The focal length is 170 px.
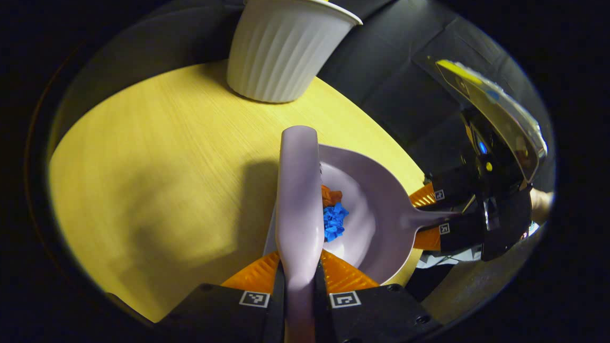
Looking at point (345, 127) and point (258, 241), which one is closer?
point (258, 241)

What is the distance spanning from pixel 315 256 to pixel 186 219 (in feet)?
0.542

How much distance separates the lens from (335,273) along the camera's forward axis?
0.316 ft

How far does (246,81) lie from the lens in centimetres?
27.2

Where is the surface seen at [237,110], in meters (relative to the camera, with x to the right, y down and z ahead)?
(-0.129, -0.135, 0.290)

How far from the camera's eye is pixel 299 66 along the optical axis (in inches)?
10.45

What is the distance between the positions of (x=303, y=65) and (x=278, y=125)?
144mm

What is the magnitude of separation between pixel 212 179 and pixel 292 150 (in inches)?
5.28

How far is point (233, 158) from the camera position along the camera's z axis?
9.27 inches

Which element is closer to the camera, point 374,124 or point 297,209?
point 297,209

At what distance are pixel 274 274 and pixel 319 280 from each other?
30mm

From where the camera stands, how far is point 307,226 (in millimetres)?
111

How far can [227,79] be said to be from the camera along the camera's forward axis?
0.298 metres

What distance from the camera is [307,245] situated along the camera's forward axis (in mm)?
105

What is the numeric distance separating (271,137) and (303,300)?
269 millimetres

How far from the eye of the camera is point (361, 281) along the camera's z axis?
83 mm

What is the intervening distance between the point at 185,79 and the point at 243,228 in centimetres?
41.6

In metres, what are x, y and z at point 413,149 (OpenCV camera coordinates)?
(0.585, -0.135, 0.773)

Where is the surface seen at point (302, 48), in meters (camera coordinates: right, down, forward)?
(-0.001, -0.239, 0.217)

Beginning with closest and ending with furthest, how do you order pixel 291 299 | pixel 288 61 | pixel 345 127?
pixel 291 299
pixel 288 61
pixel 345 127

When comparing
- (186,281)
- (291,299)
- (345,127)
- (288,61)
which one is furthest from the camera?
(345,127)

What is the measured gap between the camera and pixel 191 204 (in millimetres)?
176

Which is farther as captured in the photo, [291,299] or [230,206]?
[230,206]
